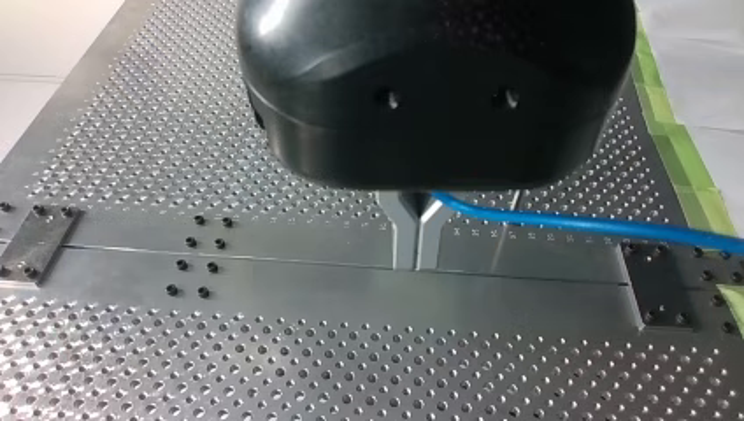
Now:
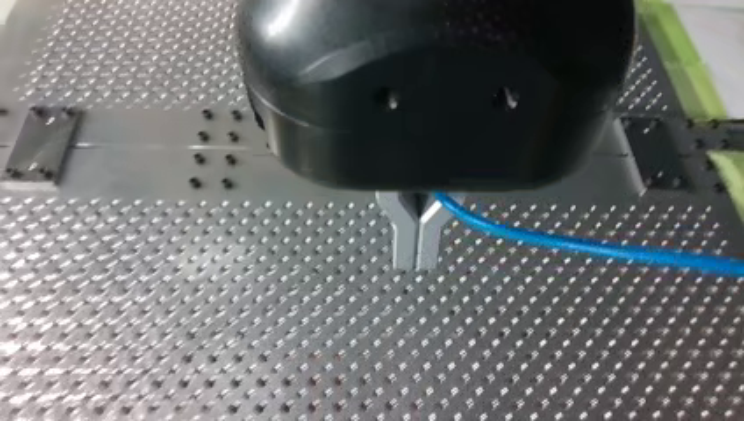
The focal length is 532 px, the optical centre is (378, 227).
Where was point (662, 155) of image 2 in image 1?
[665, 287]
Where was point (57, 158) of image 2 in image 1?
[46, 257]
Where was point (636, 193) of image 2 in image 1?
[634, 328]
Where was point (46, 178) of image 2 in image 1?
[31, 277]
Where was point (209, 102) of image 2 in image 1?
[204, 208]
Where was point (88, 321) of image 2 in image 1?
out of view
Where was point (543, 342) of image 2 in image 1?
out of view
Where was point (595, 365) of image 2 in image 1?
out of view
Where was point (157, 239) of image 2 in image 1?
[123, 347]
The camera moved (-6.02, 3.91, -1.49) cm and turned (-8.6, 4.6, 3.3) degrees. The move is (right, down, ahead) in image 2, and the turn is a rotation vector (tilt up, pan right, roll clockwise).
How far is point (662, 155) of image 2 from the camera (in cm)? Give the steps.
In image 1: (665, 287)
Lens distortion: small
With the camera's turn undone = (665, 287) rotated by (8.6, -4.6, -3.3) degrees = (612, 191)
Parallax in x = 612 - 662 = -50 px
Pixels from centre = 612 - 378 = 234 px
Depth = (focal length × move right - pixels from centre × move ahead) / parallax = (532 × (-6.02) - 234 × (-1.49)) / (-50) = (-3202.64 - (-348.66)) / (-50) = -2853.98 / (-50) = 57.1 cm
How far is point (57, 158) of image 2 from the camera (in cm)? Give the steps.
In image 1: (46, 257)
Lens distortion: small
With the camera's turn undone = (46, 257) rotated by (8.6, -4.6, -3.3) degrees = (-17, 198)
Parallax in x = -17 - 57 = -74 px
Pixels from centre = -17 - 378 = -395 px
Depth = (focal length × move right - pixels from centre × move ahead) / parallax = (532 × (-6.02) - (-395) × (-1.49)) / (-74) = (-3202.64 - 588.55) / (-74) = -3791.19 / (-74) = 51.2 cm
